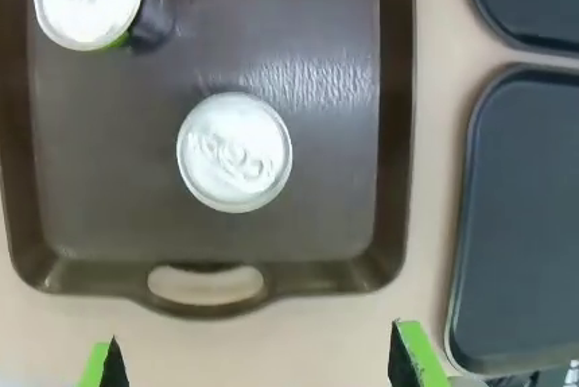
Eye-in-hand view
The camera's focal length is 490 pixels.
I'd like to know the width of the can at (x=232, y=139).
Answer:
I'd estimate 5.1 cm.
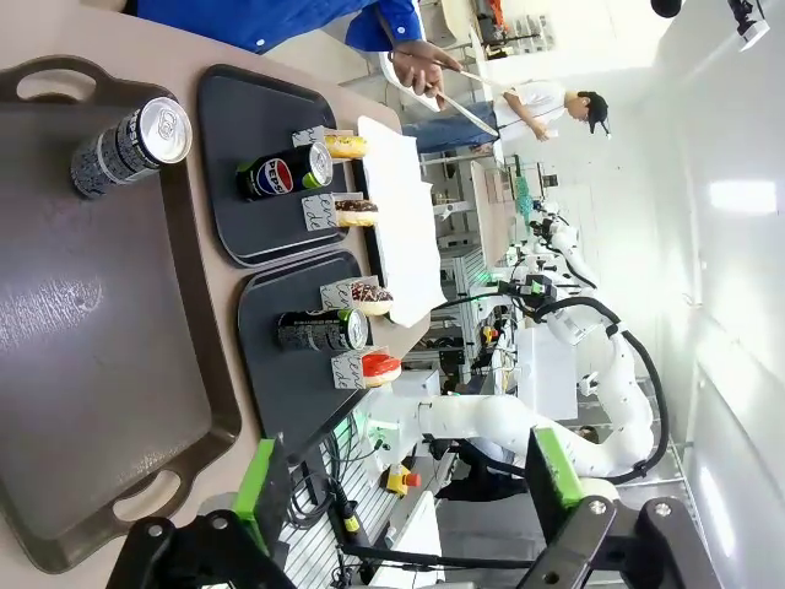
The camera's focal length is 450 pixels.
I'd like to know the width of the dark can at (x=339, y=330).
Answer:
I'd estimate 4.9 cm.
